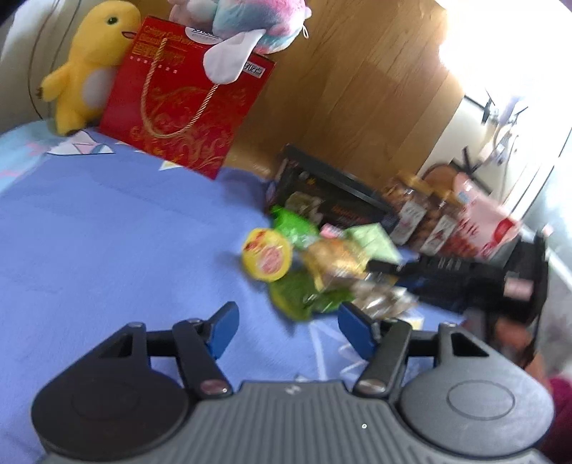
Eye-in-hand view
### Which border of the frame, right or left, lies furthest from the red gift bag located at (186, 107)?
right

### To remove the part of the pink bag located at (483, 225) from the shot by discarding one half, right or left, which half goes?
right

